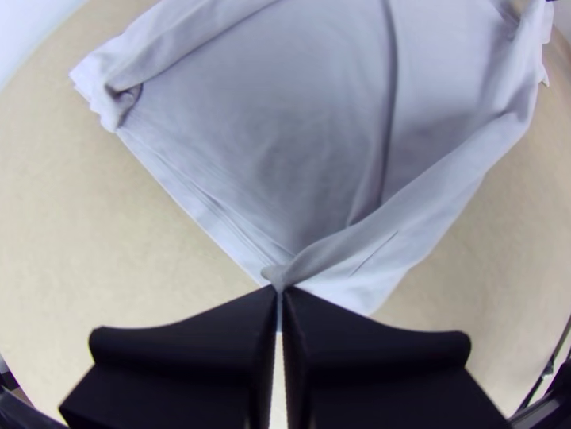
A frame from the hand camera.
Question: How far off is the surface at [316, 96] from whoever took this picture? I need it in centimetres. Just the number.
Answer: 20

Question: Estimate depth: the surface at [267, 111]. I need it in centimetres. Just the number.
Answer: 19

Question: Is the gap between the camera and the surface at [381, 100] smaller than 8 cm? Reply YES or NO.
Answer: NO.

